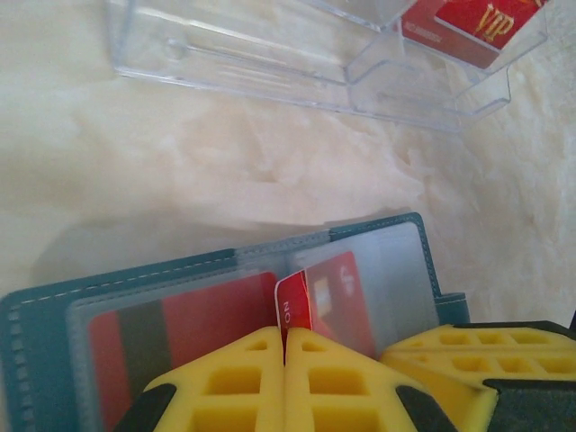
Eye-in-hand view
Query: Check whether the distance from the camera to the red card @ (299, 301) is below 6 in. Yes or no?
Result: Yes.
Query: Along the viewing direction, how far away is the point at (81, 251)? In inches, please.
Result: 3.5
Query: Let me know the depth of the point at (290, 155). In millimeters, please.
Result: 134
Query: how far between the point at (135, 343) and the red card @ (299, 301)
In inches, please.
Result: 1.8
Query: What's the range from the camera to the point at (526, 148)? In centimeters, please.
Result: 28.1
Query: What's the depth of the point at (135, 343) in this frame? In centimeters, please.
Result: 8.9
